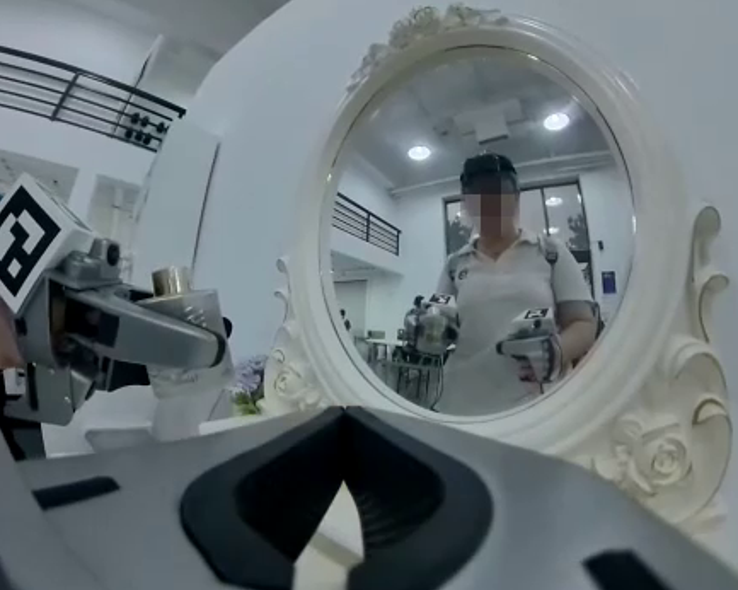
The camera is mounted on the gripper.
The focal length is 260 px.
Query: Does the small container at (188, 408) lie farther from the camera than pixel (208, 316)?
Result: yes
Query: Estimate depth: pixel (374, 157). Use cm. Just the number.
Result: 41.6
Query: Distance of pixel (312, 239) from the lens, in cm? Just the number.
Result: 44.6
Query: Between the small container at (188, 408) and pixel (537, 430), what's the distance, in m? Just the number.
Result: 0.810
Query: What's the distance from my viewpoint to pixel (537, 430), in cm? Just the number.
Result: 21.1
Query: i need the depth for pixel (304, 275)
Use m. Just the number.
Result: 0.426
